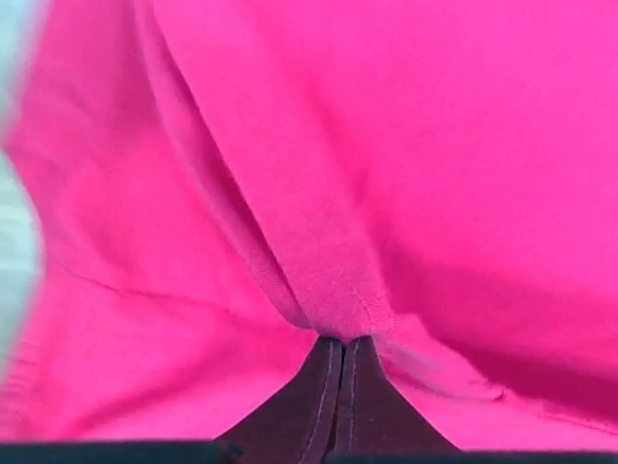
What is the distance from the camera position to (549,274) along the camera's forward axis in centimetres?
27.8

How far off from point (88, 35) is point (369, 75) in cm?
11.2

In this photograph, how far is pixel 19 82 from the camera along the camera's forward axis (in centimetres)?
23.9

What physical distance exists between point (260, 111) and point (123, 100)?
55mm

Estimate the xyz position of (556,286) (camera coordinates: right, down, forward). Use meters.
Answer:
(0.129, 0.028, 0.280)

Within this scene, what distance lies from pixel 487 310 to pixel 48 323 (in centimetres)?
20.9

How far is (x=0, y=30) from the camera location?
0.766 ft

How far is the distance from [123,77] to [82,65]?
0.02 m

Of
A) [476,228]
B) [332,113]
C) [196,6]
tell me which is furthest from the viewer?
[476,228]

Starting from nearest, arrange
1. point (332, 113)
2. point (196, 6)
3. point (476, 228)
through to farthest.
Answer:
point (196, 6)
point (332, 113)
point (476, 228)

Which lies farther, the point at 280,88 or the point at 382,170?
the point at 382,170

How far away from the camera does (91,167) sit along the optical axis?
246mm

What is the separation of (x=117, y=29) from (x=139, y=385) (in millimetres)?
153

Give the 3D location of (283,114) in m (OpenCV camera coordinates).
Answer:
(-0.010, -0.048, 0.237)

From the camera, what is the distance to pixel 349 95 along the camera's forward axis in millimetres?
247

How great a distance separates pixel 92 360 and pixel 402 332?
144 mm

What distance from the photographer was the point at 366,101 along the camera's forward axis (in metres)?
0.25

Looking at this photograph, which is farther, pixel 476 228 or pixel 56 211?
pixel 476 228

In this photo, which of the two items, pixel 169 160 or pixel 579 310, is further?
pixel 579 310

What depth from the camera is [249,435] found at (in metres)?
0.08

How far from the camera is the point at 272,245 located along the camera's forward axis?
23.9cm

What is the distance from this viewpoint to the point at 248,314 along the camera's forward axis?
0.26m

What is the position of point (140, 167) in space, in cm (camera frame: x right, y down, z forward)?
(-6.9, -2.6, 24.6)
